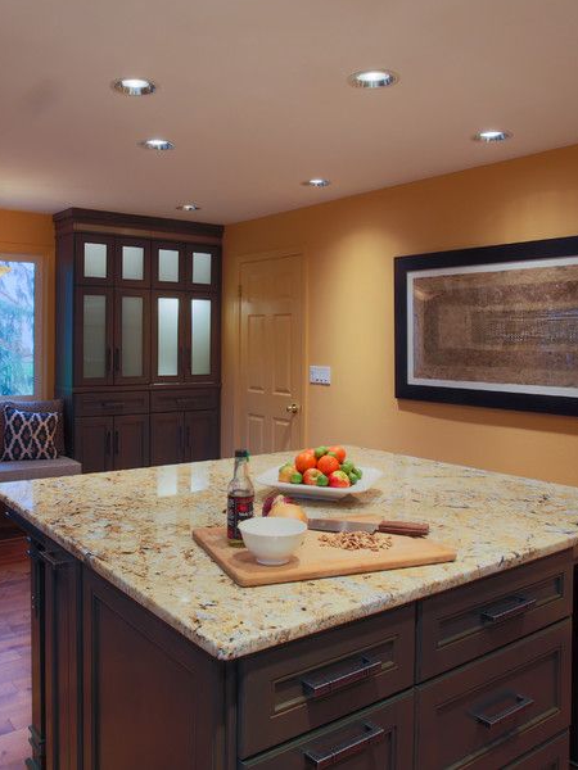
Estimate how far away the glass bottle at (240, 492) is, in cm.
165.4
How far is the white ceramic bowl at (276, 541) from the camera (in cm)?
147.6
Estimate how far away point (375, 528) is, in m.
1.782
